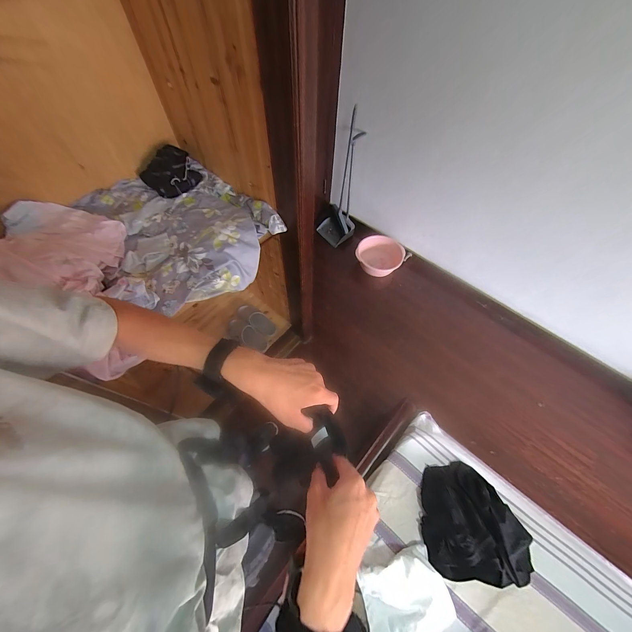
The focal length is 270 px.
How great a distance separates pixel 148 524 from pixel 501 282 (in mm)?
2001

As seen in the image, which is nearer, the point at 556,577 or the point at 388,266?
the point at 556,577

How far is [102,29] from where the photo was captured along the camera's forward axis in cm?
65.8

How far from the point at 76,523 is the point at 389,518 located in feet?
3.053

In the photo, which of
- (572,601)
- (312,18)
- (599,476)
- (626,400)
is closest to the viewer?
(312,18)

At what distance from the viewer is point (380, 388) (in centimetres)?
153.8

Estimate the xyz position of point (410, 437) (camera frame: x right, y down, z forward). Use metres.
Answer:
(0.358, 0.459, 1.016)

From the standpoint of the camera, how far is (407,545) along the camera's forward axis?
2.748ft

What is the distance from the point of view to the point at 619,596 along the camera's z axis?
0.805 metres

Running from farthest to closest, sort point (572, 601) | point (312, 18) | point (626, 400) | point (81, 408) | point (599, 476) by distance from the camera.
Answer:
1. point (626, 400)
2. point (599, 476)
3. point (572, 601)
4. point (312, 18)
5. point (81, 408)

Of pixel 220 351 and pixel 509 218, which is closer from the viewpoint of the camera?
pixel 220 351

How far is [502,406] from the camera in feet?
4.505

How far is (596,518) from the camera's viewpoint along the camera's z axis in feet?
4.118

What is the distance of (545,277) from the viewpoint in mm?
1544

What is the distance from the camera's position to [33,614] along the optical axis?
178 mm

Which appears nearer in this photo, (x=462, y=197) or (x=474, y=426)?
(x=474, y=426)

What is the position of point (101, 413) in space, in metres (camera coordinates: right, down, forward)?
(-0.238, 0.108, 0.299)

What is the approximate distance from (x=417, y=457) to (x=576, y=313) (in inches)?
50.89

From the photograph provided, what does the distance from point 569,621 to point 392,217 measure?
191.2 centimetres

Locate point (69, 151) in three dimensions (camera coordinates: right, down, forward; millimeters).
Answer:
(-794, -530, 869)

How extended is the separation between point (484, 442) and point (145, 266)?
1.630 metres

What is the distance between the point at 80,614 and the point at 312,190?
0.832 metres

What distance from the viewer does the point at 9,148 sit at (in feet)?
2.665
